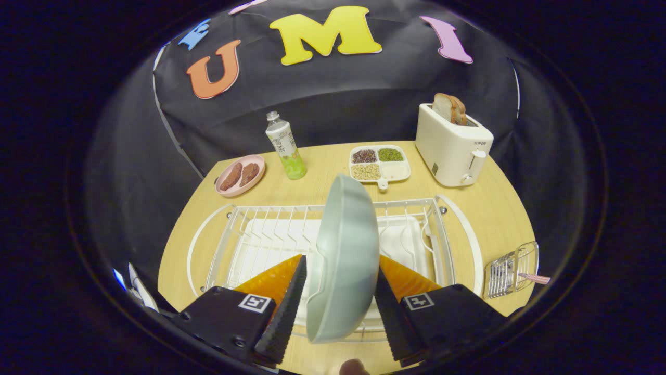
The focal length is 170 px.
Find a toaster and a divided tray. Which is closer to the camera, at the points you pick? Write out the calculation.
Toaster: at (452, 148), depth: about 28.6 cm
Divided tray: at (380, 163), depth: about 46.9 cm
Depths: 28.6 < 46.9
Closer to the camera: toaster
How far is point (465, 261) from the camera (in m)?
0.233
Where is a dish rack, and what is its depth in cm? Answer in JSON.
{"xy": [249, 235], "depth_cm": 33.9}
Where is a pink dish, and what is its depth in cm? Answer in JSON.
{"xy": [240, 175], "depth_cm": 52.6}
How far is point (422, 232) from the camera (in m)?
0.279
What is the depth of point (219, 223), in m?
0.389
